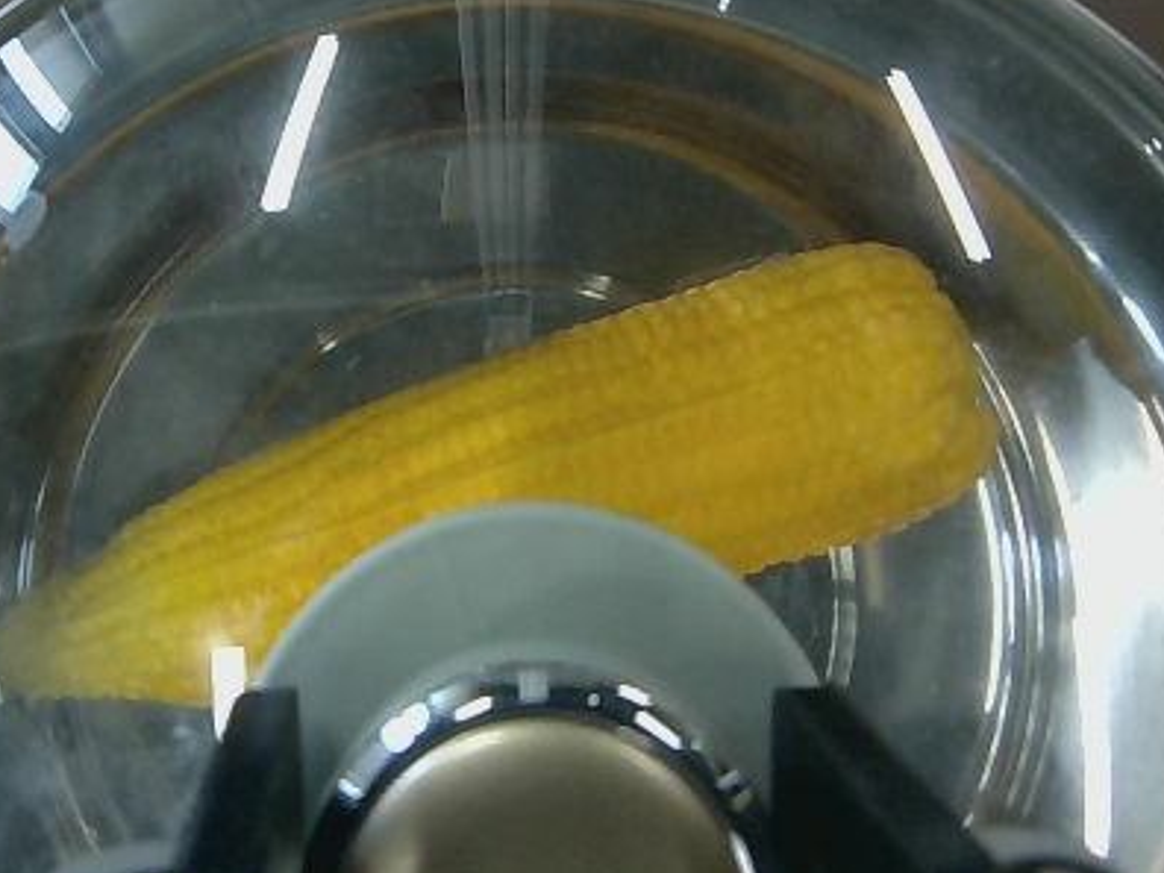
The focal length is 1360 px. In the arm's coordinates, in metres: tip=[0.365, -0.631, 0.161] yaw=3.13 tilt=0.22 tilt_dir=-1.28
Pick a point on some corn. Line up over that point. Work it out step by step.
Corn: pixel (780, 412)
Spot straight below the gripper: (542, 754)
Gap right in the image ≈ 0.040 m
Gap up in the image ≈ 0.038 m
Image right, in the arm's axes = (cos(yaw), sin(yaw)) = (cos(3.13), sin(3.13)) = (-1.000, 0.012)
Image up, in the arm's axes = (-sin(yaw), cos(yaw)) = (-0.012, -1.000)
Move = gap right × image right + gap up × image up = 0.040 × (-1.000, 0.012) + 0.038 × (-0.012, -1.000) = (-0.040, -0.038) m
New position = tip + move = (0.365, -0.631) + (-0.040, -0.038) = (0.325, -0.669) m
Length of the move = √((-0.040)² + (-0.038)²) = 0.055 m
Lined up to begin with (within 0.02 m)? 0.055 ≥ 0.02, so no
